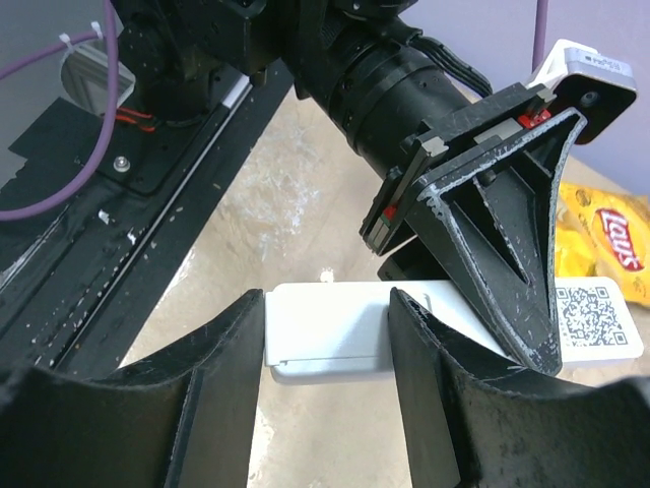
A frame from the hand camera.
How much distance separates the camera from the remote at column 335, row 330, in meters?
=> approximately 0.144 m
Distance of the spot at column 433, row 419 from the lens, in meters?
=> approximately 0.083 m
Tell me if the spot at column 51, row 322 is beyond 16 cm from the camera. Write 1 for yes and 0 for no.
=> 1
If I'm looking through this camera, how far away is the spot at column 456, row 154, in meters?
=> approximately 0.167 m
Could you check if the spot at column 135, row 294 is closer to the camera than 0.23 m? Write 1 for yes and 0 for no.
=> 0
